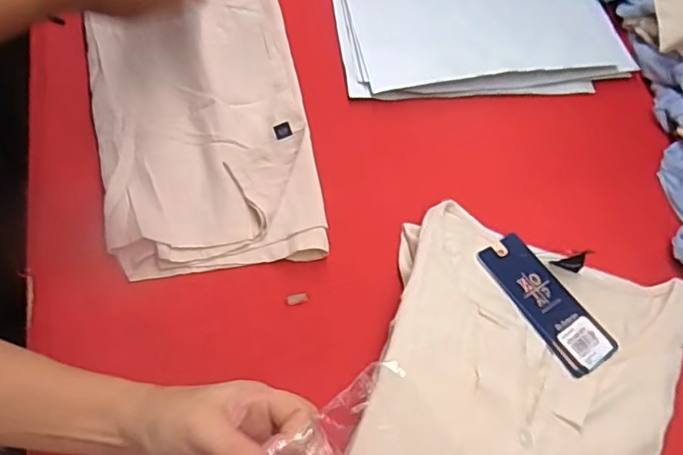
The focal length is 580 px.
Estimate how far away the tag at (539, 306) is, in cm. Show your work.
Endpoints: (489, 246), (600, 365)
Physical span ≈ 13.0 cm
Span in the image = √((600 - 489)² + (365 - 246)²) = 163 px
Depth = focal length × physical span / span in the image = 580 × 13.0 / 163 = 46.3 cm
